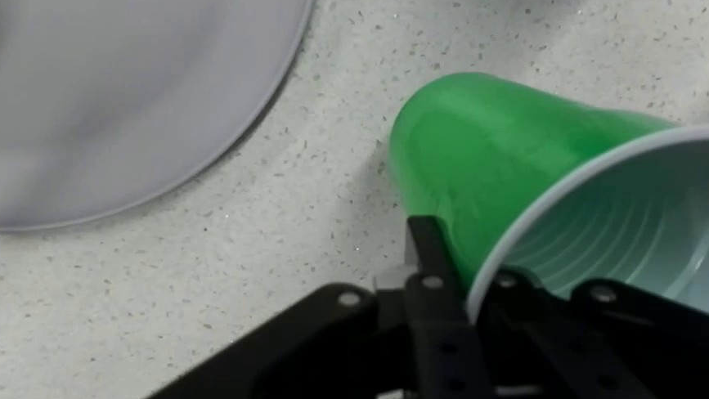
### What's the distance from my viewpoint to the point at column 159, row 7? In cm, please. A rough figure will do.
roughly 24 cm

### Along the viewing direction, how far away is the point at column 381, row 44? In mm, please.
roughly 272 mm

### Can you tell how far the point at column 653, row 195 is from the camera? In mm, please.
roughly 178 mm

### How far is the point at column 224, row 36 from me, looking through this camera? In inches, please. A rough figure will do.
roughly 10 in

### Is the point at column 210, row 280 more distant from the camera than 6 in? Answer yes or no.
yes

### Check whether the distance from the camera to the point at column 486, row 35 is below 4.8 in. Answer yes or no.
no

